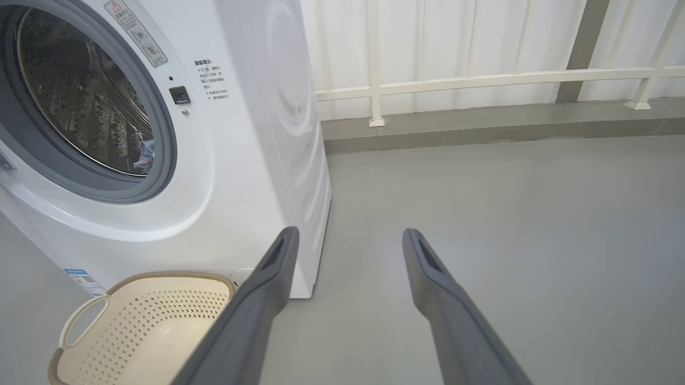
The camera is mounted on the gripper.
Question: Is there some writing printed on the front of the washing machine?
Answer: Yes, there is dark printed text on its front.

Question: Does the spot at 370,113 appear closer to the camera than the spot at 119,99 in this picture? Write 1 for yes and 0 for no.
Answer: 0

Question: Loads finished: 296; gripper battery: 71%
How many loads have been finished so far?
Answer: 296 loads

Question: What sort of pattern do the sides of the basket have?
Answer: They are dotted with rows of small holes.

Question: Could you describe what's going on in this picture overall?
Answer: A white front-loading washing machine stands open on a smooth grey floor, with a cream basket in front of it. A pale railing runs along the back, and two dark gripper fingers reach in from the bottom edge.

Question: If you stretched a string from the spot at 370,113 straight to the white railing at 481,80, how long would it be? Round it. Reply in plain English.
Answer: The spot at 370,113 and the white railing at 481,80 are 48 centimetres apart.

